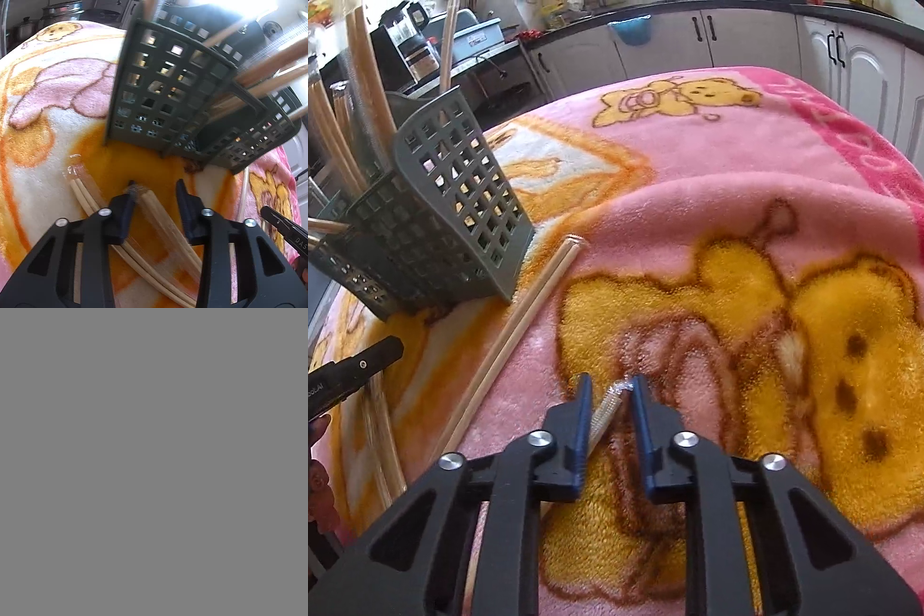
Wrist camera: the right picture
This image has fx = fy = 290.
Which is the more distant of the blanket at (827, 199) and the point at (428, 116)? The blanket at (827, 199).
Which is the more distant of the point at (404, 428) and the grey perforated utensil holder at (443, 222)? The point at (404, 428).
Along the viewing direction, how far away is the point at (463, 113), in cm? 12.3 centimeters.
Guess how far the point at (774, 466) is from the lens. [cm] 6.3 centimeters.
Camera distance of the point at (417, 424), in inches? 5.6 inches.
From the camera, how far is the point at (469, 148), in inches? 5.2 inches.
